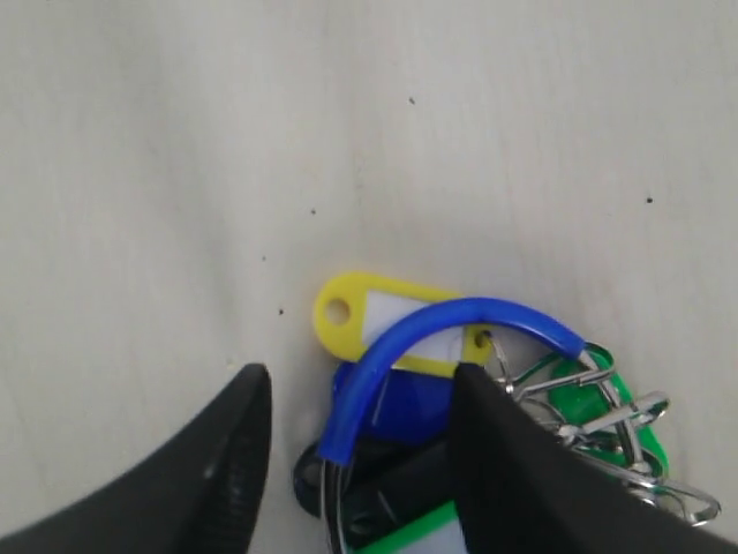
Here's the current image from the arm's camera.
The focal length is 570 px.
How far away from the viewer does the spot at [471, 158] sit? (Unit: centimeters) 15.7
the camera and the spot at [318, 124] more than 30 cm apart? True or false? false
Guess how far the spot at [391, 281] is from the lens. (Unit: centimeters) 14.0
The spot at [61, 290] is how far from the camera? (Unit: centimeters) 12.7
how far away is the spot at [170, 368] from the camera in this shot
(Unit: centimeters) 13.1
